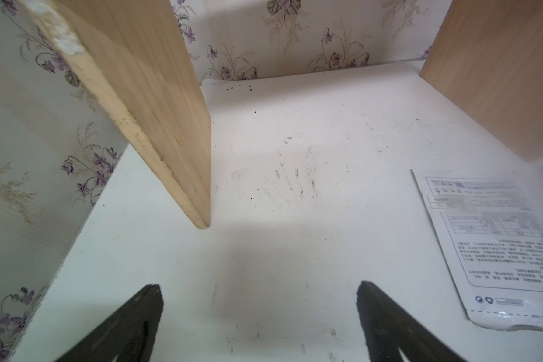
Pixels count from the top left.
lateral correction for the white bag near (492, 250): right
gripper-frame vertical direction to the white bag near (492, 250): down
